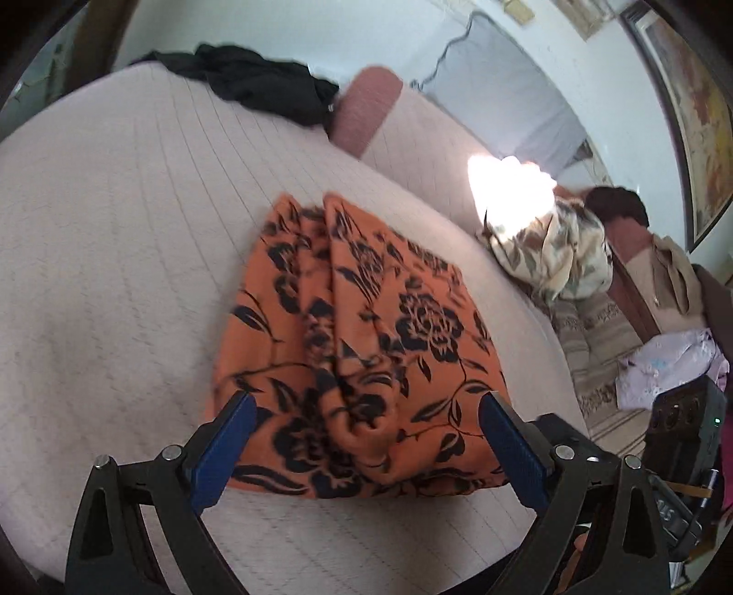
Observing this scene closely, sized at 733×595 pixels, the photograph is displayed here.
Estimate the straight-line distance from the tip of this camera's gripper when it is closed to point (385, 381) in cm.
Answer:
3.6

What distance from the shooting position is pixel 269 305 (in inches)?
7.62

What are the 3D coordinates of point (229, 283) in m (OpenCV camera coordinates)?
(-0.112, -0.025, 0.215)

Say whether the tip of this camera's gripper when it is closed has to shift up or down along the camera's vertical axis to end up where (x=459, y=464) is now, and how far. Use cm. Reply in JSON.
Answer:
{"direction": "down", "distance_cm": 6.2}

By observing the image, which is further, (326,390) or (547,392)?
(547,392)

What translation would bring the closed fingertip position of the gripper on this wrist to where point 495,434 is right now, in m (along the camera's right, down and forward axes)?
(0.049, 0.010, -0.041)

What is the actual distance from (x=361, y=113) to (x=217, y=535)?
0.716 metres

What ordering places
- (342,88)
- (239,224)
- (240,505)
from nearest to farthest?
(240,505)
(239,224)
(342,88)

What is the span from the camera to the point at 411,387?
0.181m

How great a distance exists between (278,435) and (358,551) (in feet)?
0.337

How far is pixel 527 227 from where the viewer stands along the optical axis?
24.70 inches

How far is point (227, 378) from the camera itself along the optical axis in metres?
0.146

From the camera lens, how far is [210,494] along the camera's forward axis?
0.062 meters

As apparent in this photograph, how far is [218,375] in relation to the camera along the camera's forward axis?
0.143m

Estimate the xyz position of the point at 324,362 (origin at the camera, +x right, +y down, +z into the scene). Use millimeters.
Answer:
(-24, 30, 167)

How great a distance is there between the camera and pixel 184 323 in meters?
0.174

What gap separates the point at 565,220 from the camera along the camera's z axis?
577 millimetres

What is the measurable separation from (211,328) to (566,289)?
86.5cm

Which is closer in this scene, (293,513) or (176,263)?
(293,513)

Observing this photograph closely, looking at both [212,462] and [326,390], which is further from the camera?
[326,390]

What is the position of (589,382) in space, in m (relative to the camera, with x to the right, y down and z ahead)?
(0.628, 0.195, 0.587)

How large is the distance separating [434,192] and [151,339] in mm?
671

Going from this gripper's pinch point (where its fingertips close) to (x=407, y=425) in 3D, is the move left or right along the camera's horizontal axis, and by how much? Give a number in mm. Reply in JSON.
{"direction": "right", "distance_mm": 27}

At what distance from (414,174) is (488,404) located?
637mm

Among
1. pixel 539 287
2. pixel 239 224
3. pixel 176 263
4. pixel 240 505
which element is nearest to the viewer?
pixel 240 505

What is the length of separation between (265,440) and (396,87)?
2.450ft

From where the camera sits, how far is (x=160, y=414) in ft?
0.434
